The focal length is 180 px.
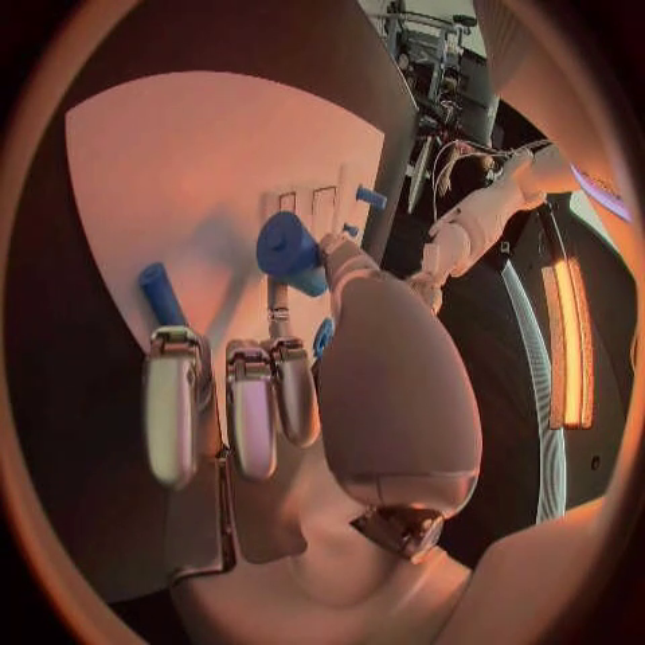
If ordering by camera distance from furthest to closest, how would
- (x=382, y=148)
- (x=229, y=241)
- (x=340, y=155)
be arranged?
1. (x=382, y=148)
2. (x=340, y=155)
3. (x=229, y=241)

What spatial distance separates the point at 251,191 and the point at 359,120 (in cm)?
17.7

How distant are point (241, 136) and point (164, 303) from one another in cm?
8.9

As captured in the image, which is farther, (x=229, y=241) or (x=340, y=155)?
(x=340, y=155)

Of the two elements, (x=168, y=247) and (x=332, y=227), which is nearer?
(x=168, y=247)

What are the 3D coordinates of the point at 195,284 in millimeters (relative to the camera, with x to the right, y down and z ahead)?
(-80, -19, 101)

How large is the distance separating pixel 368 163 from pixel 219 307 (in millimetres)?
278

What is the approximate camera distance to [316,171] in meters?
0.154

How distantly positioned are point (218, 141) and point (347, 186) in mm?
183

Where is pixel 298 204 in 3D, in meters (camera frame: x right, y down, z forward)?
(-0.018, -0.086, 0.154)

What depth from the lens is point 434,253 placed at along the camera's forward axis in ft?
1.077

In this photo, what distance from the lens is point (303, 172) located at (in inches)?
5.52

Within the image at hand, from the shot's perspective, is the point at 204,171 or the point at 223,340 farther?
the point at 223,340

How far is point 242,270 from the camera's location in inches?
5.23

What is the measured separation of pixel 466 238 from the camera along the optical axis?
0.303m

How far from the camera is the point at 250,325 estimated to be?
169 mm

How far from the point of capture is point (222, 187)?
0.089 metres

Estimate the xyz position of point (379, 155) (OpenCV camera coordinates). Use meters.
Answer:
(0.114, -0.249, 0.273)

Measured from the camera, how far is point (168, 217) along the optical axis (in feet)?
0.227

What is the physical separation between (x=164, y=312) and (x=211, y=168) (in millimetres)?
68

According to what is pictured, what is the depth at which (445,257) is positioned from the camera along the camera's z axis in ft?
1.066

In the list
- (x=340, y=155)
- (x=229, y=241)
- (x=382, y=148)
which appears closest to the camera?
(x=229, y=241)

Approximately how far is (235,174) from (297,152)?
60 millimetres
